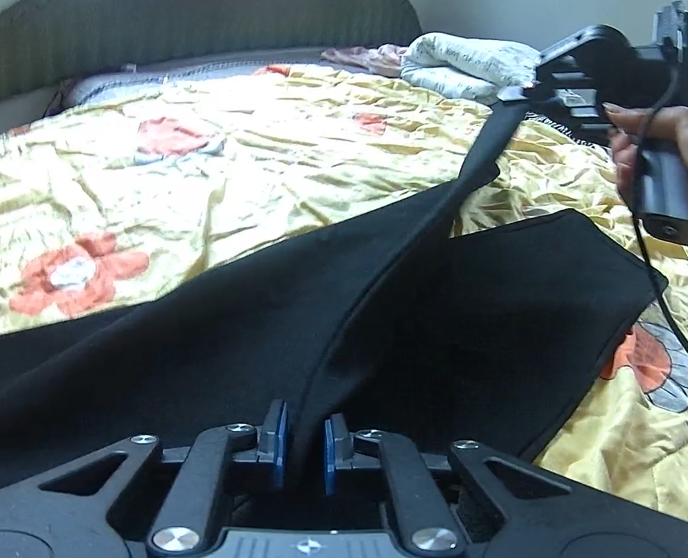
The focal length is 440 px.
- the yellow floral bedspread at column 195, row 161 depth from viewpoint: 16.0 inches
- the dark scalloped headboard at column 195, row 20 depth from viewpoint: 50.0 inches
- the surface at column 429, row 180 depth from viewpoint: 16.5 inches
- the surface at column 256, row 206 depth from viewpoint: 13.3 inches
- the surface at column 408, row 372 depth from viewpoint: 7.7 inches
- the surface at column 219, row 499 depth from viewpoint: 2.7 inches
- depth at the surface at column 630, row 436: 6.8 inches
